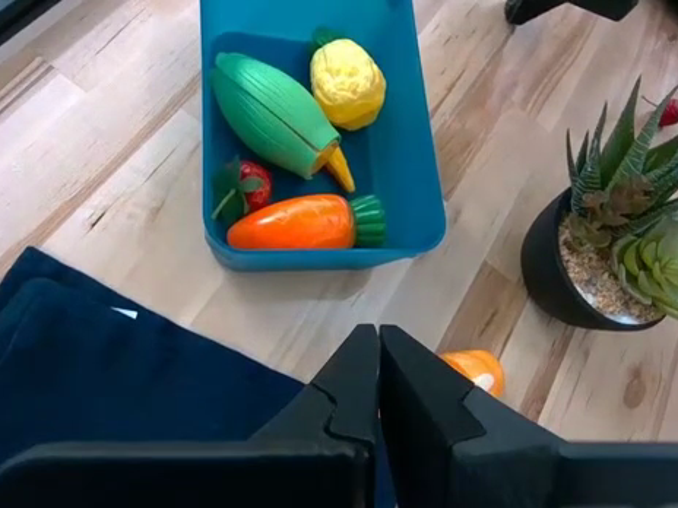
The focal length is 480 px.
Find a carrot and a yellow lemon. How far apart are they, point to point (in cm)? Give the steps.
Carrot: at (314, 221), depth ≈ 26.1 cm
Yellow lemon: at (347, 79), depth ≈ 28.3 cm
Difference across the image ≈ 8.9 cm
Depth difference = 28.3 - 26.1 = 2.2 cm
Total distance = sqrt(difference across the image^2 + depth difference^2) = sqrt(8.9^2 + 2.2^2) = 9.2 cm
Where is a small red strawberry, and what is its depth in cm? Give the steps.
Position in the image: (243, 177)
Edge pixels: (241, 161), (241, 216)
Apparent size = 216 - 161 = 55 px
Actual size ≈ 3.0 cm
Depth = focal length * actual size / apparent size = 480 * 3.0 / 55 = 26.2 cm
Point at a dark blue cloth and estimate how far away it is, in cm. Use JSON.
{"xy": [67, 372], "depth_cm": 23.2}
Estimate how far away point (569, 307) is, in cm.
30.1
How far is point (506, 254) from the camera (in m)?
0.345
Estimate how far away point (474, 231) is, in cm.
34.1
